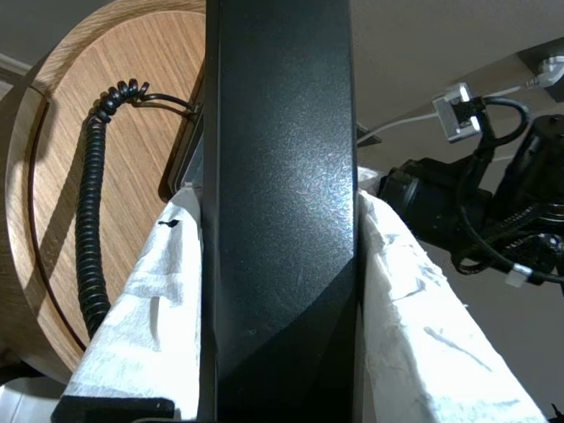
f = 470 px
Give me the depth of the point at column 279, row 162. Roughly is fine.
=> 4 inches
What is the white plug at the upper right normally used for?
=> It is used to connect a device to electrical power.
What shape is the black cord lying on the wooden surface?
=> It is coiled into a spiral, like a spring.
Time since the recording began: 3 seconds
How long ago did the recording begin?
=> The recording began 3 seconds ago.
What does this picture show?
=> A long dark object with a smooth surface is held between two white-wrapped gripper fingers, with a round-edged wooden surface, a black coiled cord and a black robotic device around it.
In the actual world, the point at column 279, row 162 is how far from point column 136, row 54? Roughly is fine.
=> 14 inches
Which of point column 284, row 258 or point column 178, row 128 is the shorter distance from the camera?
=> point column 284, row 258
